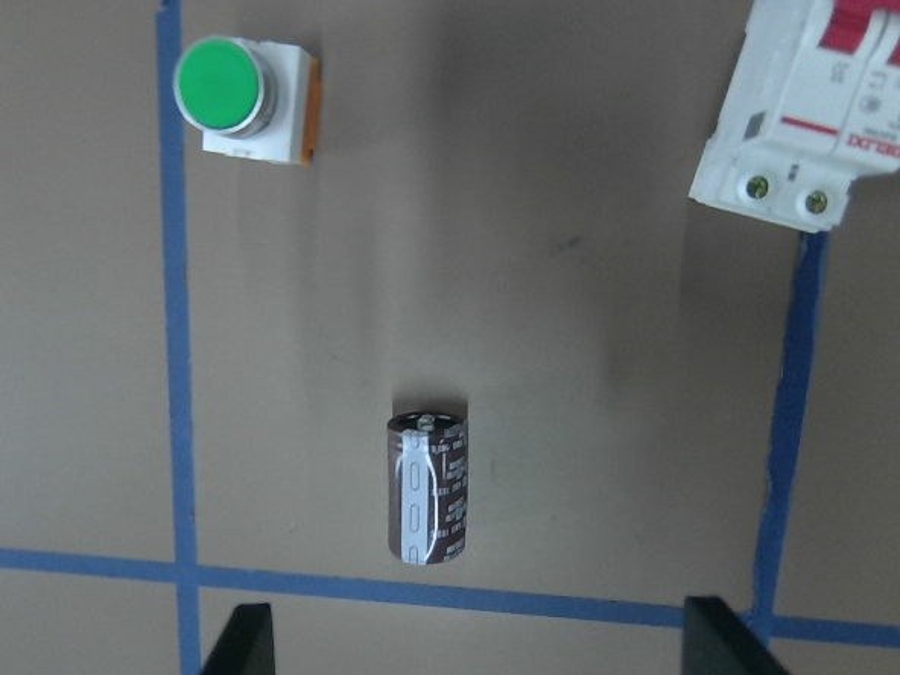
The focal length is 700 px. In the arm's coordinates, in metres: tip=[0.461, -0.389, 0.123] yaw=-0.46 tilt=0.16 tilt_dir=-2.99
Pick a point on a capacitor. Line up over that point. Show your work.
Capacitor: pixel (424, 441)
Going straight down, the gripper lands at: (489, 451)
Offset right in the image ~ -0.022 m
Offset up in the image ~ 0.013 m
Image right, in the arm's axes = (cos(yaw), sin(yaw)) = (cos(-0.46), sin(-0.46)) = (0.896, -0.444)
Image up, in the arm's axes = (-sin(yaw), cos(yaw)) = (0.444, 0.896)
Move = offset right * image right + offset up * image up = -0.022 * (0.896, -0.444) + 0.013 * (0.444, 0.896) = (-0.014, 0.021) m
Target = tip + move = (0.461, -0.389) + (-0.014, 0.021) = (0.447, -0.368) m
Distance to move = sqrt((-0.014)**2 + 0.021**2) = 0.025 m
Lined up before the move (within 0.02 m)? 0.025 >= 0.02, so no
